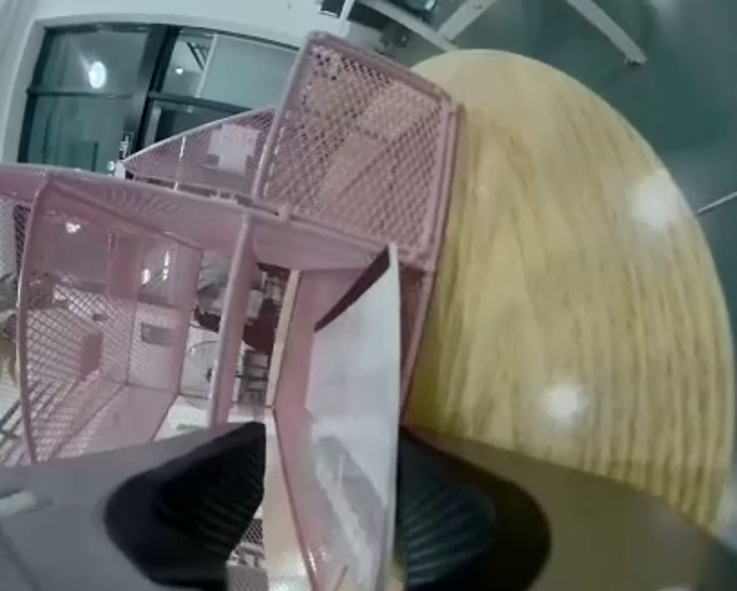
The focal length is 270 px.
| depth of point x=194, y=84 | 2.26m |
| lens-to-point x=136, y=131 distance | 2.13m |
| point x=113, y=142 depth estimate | 2.14m |
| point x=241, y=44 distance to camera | 2.25m |
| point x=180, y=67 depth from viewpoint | 2.13m |
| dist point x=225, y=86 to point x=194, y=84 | 0.38m |
